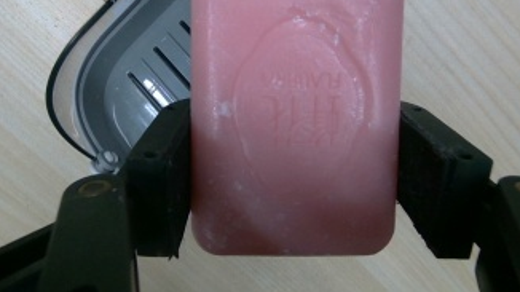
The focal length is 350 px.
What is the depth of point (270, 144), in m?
0.081
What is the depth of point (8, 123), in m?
0.182
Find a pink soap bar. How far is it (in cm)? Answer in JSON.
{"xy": [299, 10], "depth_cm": 7.8}
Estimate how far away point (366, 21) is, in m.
0.078
